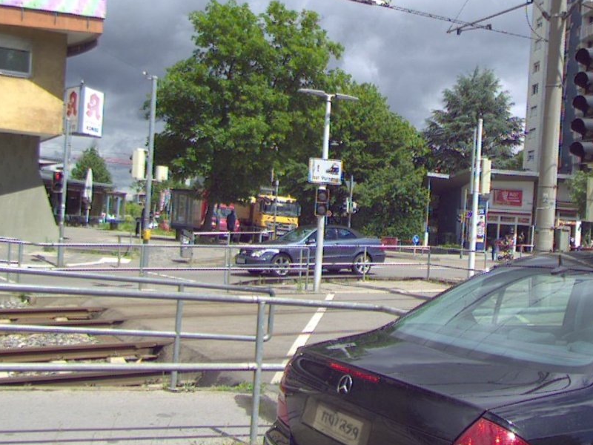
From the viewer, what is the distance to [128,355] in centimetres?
885

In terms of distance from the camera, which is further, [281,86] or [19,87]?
[281,86]

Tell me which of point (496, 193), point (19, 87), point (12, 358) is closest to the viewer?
point (12, 358)

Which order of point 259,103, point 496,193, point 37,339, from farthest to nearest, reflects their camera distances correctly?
point 496,193 > point 259,103 > point 37,339

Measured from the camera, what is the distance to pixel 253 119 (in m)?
29.6

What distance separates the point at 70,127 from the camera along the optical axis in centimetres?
2423

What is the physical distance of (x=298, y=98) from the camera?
3140 cm

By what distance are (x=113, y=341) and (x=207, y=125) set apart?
73.3 ft

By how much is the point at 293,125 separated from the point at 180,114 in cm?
510

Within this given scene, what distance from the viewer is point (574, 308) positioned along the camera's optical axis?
433cm

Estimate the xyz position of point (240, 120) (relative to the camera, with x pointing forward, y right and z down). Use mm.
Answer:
(29876, -2251, -3967)

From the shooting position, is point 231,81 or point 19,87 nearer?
point 19,87

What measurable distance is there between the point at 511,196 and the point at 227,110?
35522mm

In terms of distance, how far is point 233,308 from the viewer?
39.0 ft

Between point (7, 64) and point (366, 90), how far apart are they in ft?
131

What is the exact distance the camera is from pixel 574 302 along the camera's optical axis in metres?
4.34

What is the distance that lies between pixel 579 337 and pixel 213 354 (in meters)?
4.61

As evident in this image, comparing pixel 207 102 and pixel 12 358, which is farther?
pixel 207 102

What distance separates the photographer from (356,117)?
64351mm

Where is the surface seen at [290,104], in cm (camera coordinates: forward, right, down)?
(3113, -23, -479)

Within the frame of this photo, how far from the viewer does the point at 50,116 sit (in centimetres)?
2489

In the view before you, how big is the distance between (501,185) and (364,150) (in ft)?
39.6

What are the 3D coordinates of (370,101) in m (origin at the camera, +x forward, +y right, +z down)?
(65.29, 6.72, -10.34)
